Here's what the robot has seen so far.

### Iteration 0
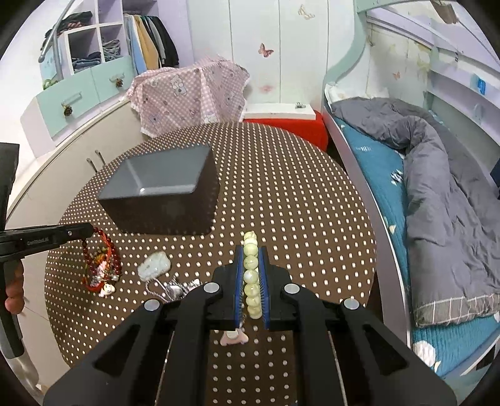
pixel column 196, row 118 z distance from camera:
0.960 metres
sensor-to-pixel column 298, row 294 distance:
0.070 metres

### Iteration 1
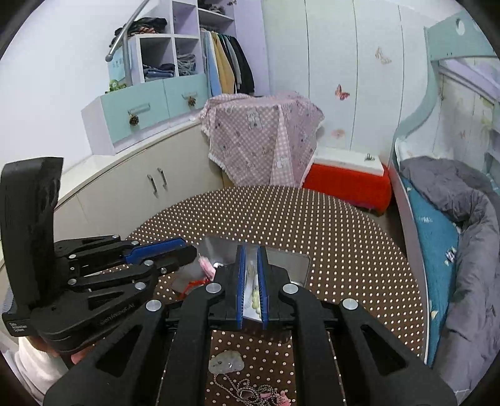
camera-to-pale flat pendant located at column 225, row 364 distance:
0.161 metres
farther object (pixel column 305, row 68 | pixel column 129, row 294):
Pixel column 305, row 68
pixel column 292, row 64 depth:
1.231 metres

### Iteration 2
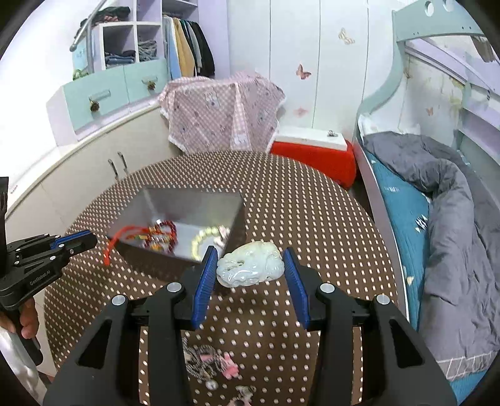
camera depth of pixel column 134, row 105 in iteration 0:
0.870 metres
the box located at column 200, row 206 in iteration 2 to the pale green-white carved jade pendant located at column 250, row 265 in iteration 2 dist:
0.142 metres
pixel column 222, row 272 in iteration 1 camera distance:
0.094 metres
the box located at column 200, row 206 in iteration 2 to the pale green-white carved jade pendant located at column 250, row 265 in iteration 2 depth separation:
0.124 metres
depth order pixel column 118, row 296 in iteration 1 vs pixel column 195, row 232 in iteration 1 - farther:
Pixel column 195, row 232 in iteration 1
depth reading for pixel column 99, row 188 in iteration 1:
0.582 metres
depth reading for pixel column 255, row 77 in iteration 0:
1.377 metres
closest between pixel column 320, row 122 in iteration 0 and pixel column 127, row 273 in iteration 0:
Pixel column 127, row 273 in iteration 0
